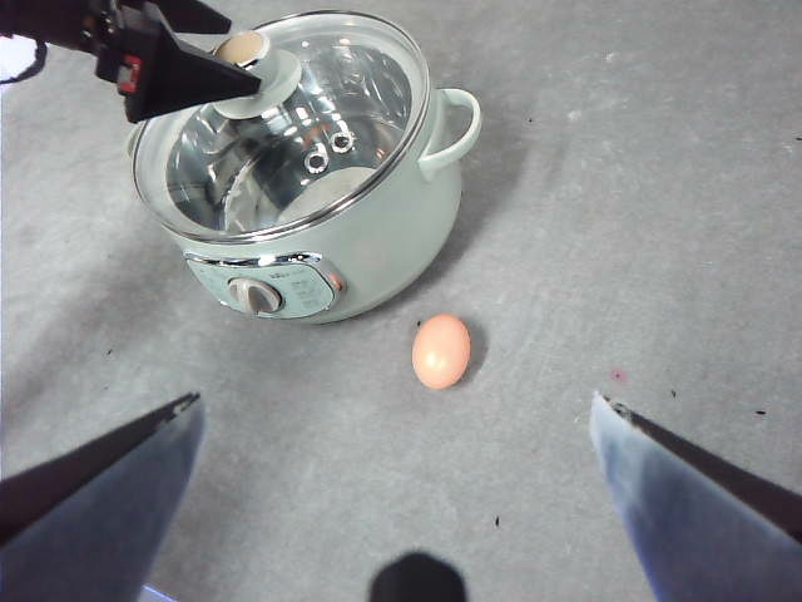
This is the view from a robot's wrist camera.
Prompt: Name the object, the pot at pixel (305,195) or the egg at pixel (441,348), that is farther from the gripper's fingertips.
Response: The pot

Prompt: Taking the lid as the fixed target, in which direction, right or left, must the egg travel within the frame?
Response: Left

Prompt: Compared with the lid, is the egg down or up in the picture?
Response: Down

